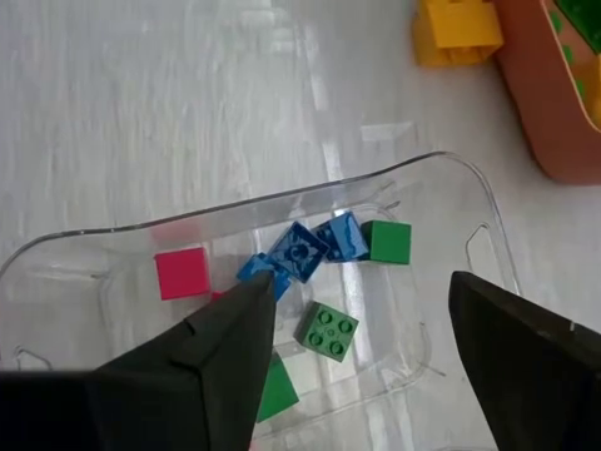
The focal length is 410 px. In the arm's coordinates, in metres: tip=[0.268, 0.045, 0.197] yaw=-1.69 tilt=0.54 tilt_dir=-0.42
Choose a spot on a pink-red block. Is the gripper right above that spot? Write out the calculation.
Pink-red block: at (184, 279)
Where the gripper would land: (287, 291)
Offset right in the picture ≈ -0.069 m
Offset up in the picture ≈ 0.007 m
Picture right, in the arm's axes = (cos(yaw), sin(yaw)) = (cos(-1.69), sin(-1.69)) = (-0.119, -0.993)
Picture up, in the arm's axes = (-sin(yaw), cos(yaw)) = (0.993, -0.119)
Move = offset right × picture right + offset up × picture up = -0.069 × (-0.119, -0.993) + 0.007 × (0.993, -0.119) = (0.015, 0.068) m
Goal = tip + move = (0.268, 0.045) + (0.015, 0.068) = (0.283, 0.113) m
Length of the move = √(0.015² + 0.068²) = 0.070 m
Lined up (within 0.02 m)? 0.070 ≥ 0.02, so no
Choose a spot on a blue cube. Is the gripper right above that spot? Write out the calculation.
Blue cube: at (262, 258)
Where the gripper would land: (287, 291)
Offset right in the picture ≈ -0.020 m
Offset up in the picture ≈ 0.023 m
Picture right, in the arm's axes = (cos(yaw), sin(yaw)) = (cos(-1.69), sin(-1.69)) = (-0.119, -0.993)
Picture up, in the arm's axes = (-sin(yaw), cos(yaw)) = (0.993, -0.119)
Move = offset right × picture right + offset up × picture up = -0.020 × (-0.119, -0.993) + 0.023 × (0.993, -0.119) = (0.025, 0.017) m
Goal = tip + move = (0.268, 0.045) + (0.025, 0.017) = (0.293, 0.062) m
Length of the move = √(0.025² + 0.017²) = 0.030 m
Lined up (within 0.02 m)? 0.030 ≥ 0.02, so no
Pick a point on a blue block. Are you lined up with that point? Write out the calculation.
Blue block: at (298, 251)
Where the gripper would land: (287, 291)
Offset right in the picture ≈ 0.006 m
Offset up in the picture ≈ 0.029 m
Picture right, in the arm's axes = (cos(yaw), sin(yaw)) = (cos(-1.69), sin(-1.69)) = (-0.119, -0.993)
Picture up, in the arm's axes = (-sin(yaw), cos(yaw)) = (0.993, -0.119)
Move = offset right × picture right + offset up × picture up = 0.006 × (-0.119, -0.993) + 0.029 × (0.993, -0.119) = (0.028, -0.009) m
Goal = tip + move = (0.268, 0.045) + (0.028, -0.009) = (0.296, 0.036) m
Length of the move = √(0.028² + (-0.009)²) = 0.029 m
Lined up (within 0.02 m)? 0.029 ≥ 0.02, so no
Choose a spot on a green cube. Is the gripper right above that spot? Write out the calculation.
Green cube: at (326, 331)
Where the gripper would land: (287, 291)
Offset right in the picture ≈ 0.027 m
Offset up in the picture ≈ -0.028 m
Picture right, in the arm's axes = (cos(yaw), sin(yaw)) = (cos(-1.69), sin(-1.69)) = (-0.119, -0.993)
Picture up, in the arm's axes = (-sin(yaw), cos(yaw)) = (0.993, -0.119)
Move = offset right × picture right + offset up × picture up = 0.027 × (-0.119, -0.993) + (-0.028) × (0.993, -0.119) = (-0.031, -0.023) m
Goal = tip + move = (0.268, 0.045) + (-0.031, -0.023) = (0.237, 0.022) m
Length of the move = √((-0.031)² + (-0.023)²) = 0.039 m
Lined up (within 0.02 m)? 0.039 ≥ 0.02, so no
